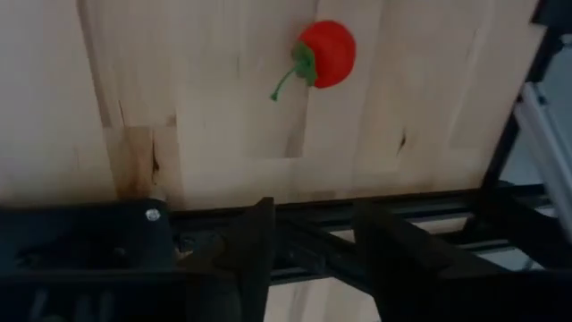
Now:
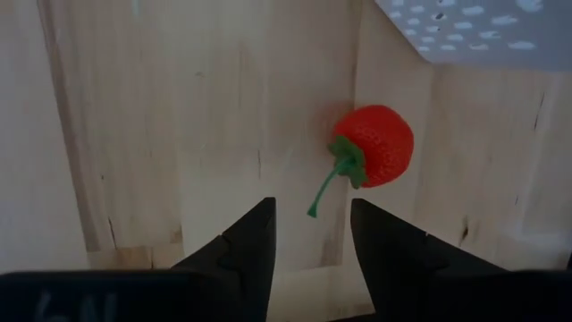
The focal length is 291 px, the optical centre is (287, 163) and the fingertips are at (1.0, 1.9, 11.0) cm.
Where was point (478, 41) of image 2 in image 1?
out of view
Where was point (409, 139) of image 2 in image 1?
[353, 48]
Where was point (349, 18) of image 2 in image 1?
out of view
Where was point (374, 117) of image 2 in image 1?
[327, 28]
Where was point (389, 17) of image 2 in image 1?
out of view
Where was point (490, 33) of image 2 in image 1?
out of view
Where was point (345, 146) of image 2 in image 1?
[303, 52]
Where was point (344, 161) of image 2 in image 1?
[301, 63]
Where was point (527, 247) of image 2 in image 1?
[454, 161]
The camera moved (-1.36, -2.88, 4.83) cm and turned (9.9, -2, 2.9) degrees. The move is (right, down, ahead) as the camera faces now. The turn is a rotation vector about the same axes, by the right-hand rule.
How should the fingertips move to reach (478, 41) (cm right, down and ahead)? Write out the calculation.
In image 1: out of view, so can't triangulate
Estimated depth ≈ 10.7 cm
Right of the camera = (x - centre x) * depth / focal length = (478 - 287) * 10.7 / 291 = 7.0 cm
Down from the camera = (y - centre y) * depth / focal length = (41 - 163) * 10.7 / 291 = -4.5 cm
Offset = (right, down, depth) - fingertips = (7.0, -4.5, 10.7) - (1.0, 1.9, 11.0) = (6.0, -6.4, -0.3) cm
Is that point where the fingertips would close? no
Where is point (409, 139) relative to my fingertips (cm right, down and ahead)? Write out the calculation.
In image 1: (353, 48)
Lens distortion: small
With the camera's turn undone = (353, 48) rotated by (-9.9, 2, -2.9) degrees = (356, 99)
Shift in x = 356 - 409 = -53 px
Pixels from centre = 356 - 287 = 69 px
Depth = (focal length * move right - pixels from centre * move ahead) / shift = (291 * (-1.36) - 69 * 4.83) / (-53) = (-395.76 - 333.27) / (-53) = -729.03 / (-53) = 13.8 cm
Right of the camera = (x - centre x) * depth / focal length = (409 - 287) * 13.8 / 291 = 5.8 cm
Down from the camera = (y - centre y) * depth / focal length = (139 - 163) * 13.8 / 291 = -1.1 cm
Offset = (right, down, depth) - fingertips = (5.8, -1.1, 13.8) - (1.0, 1.9, 11.0) = (4.8, -3.0, 2.8) cm
Is that point where the fingertips would close? no
